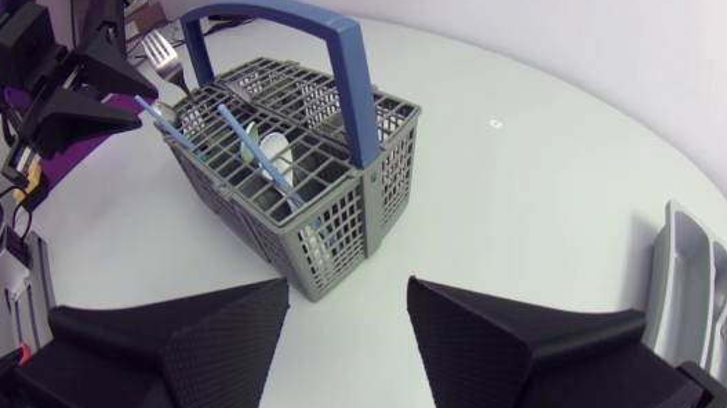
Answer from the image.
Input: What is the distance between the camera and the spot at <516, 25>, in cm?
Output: 51.2
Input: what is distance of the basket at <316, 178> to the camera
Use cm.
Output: 19.3
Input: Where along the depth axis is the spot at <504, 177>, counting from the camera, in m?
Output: 0.346
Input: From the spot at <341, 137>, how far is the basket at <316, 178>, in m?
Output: 0.042
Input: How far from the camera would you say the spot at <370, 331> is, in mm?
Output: 244
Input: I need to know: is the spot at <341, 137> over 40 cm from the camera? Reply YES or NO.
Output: NO
